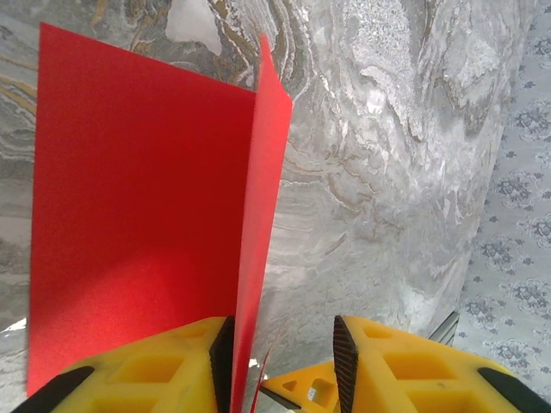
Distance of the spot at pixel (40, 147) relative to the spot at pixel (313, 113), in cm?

11.6 centimetres.

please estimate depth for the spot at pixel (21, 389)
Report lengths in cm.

9.6 centimetres.

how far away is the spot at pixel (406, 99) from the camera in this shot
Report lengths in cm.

24.2 centimetres.

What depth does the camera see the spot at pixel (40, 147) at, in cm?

8.6 centimetres.

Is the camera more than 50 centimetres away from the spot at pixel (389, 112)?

Nope.

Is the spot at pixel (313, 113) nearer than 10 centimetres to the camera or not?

Nope.

